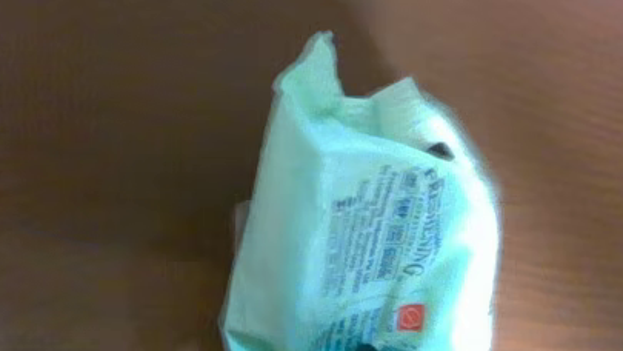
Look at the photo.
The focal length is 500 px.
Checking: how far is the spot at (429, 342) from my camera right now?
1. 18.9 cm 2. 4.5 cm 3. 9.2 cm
3
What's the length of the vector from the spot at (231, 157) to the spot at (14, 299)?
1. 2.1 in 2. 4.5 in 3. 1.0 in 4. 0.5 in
1
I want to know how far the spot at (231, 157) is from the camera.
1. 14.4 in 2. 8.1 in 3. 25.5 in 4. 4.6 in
4
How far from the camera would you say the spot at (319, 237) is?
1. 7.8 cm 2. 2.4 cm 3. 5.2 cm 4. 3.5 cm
1
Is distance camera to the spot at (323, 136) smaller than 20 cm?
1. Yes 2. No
1
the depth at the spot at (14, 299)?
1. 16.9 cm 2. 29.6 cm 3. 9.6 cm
3
